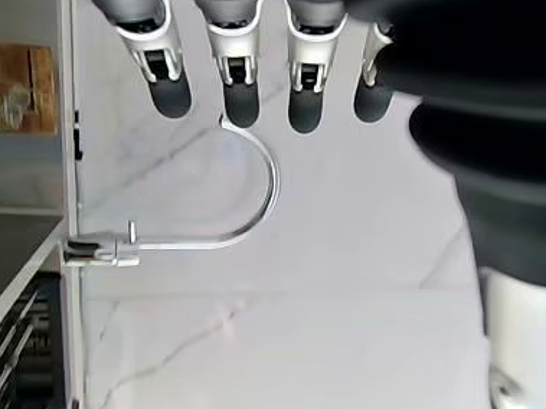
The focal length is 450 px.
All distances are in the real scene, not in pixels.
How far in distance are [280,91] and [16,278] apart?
50.5 centimetres

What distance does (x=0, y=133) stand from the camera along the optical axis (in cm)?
60.9

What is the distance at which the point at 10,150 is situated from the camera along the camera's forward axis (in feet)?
2.019

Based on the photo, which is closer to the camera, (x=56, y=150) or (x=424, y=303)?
(x=56, y=150)

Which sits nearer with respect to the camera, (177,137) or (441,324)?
(177,137)

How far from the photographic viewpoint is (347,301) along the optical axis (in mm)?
897

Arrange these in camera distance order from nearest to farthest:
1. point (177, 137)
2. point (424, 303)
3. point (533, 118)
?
point (533, 118) → point (177, 137) → point (424, 303)

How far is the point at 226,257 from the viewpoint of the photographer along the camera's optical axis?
829 millimetres

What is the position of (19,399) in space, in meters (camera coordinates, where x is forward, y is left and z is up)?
(0.631, 0.345, -0.267)

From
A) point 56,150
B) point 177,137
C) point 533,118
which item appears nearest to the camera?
point 533,118

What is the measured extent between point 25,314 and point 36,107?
269 mm

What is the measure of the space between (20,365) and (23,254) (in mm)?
225

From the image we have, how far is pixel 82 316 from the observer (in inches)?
31.37

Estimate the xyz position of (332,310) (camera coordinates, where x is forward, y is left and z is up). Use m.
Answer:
(0.895, -0.119, -0.216)

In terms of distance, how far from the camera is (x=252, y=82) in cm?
16.8

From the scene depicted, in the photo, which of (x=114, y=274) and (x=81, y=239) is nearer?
(x=81, y=239)

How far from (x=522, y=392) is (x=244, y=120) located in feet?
0.455

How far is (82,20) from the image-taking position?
2.291 feet

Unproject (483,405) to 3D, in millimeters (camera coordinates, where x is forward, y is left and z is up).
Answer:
(1037, -515, -494)

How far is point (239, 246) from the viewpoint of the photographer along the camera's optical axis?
2.720ft

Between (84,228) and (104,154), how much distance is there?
127mm

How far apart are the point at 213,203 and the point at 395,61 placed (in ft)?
2.449

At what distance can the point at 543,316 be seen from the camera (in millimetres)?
66
